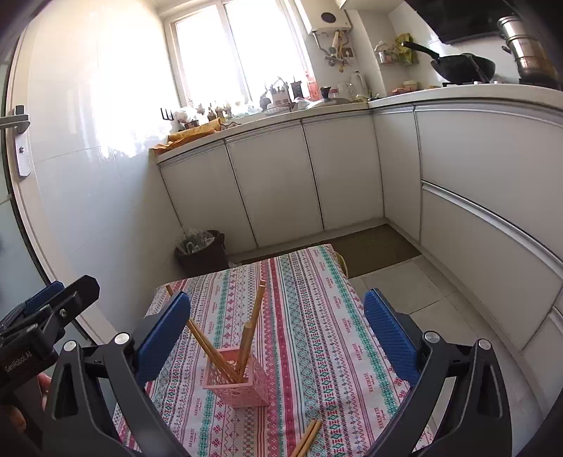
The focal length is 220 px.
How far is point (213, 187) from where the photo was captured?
113.7cm

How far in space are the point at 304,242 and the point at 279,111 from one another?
0.941 meters

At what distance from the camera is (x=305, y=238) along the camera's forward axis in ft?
4.313

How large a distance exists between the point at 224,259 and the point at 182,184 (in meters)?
0.487

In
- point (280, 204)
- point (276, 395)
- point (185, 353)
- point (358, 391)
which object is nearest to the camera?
point (358, 391)

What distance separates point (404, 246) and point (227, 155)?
109.4 centimetres

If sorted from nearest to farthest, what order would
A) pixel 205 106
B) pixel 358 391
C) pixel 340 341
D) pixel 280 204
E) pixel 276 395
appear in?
pixel 358 391 → pixel 276 395 → pixel 340 341 → pixel 280 204 → pixel 205 106

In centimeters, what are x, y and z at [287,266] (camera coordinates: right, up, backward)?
(3.0, -10.4, -65.3)

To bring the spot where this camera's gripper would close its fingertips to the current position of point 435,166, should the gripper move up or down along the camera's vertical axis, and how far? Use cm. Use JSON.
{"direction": "up", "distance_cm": 29.1}

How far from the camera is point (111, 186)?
0.653m

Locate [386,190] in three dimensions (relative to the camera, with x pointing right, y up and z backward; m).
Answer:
(0.643, 0.249, -1.157)

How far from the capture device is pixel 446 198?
25.17 inches

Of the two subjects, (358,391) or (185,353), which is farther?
(185,353)

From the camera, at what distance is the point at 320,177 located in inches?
45.37

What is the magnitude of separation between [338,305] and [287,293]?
0.465ft

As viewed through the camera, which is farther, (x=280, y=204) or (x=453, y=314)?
(x=280, y=204)

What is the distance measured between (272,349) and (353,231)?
1.066 m

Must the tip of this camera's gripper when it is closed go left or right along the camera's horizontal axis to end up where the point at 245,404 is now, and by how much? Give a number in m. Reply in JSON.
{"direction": "left", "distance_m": 0.056}

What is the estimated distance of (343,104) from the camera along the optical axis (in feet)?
3.206

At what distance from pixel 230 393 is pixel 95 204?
0.722 meters

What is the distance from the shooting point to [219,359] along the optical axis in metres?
0.303

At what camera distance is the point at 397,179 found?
3.227 ft

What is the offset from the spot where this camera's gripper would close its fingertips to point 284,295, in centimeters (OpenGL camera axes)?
(1.7, -12.7, -42.1)

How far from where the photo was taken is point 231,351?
313 millimetres

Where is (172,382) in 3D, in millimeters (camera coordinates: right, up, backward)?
(-231, -331, -351)

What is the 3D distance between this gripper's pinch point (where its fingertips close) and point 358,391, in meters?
0.298

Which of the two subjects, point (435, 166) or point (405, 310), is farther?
point (405, 310)
